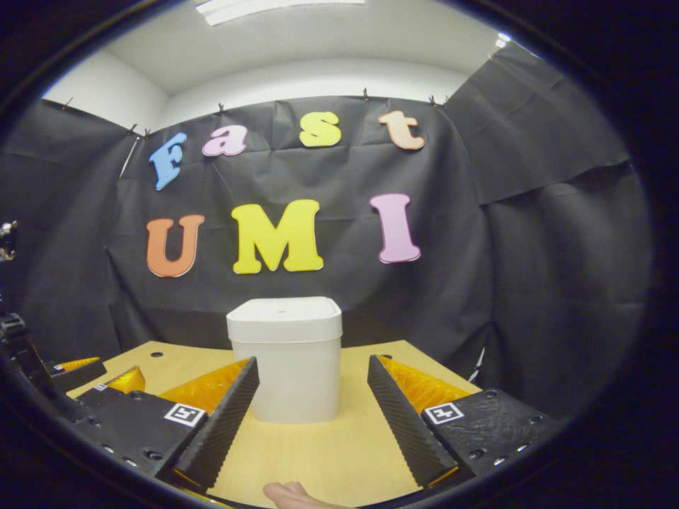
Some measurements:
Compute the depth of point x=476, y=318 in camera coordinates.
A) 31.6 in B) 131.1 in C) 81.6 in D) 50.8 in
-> A)
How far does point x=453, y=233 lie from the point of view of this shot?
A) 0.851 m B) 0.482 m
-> A)
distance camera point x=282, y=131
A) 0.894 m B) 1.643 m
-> A)
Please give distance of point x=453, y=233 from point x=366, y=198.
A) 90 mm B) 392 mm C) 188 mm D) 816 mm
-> B)
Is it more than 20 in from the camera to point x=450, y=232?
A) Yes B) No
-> A)
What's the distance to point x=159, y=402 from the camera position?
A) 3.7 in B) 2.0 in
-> B)
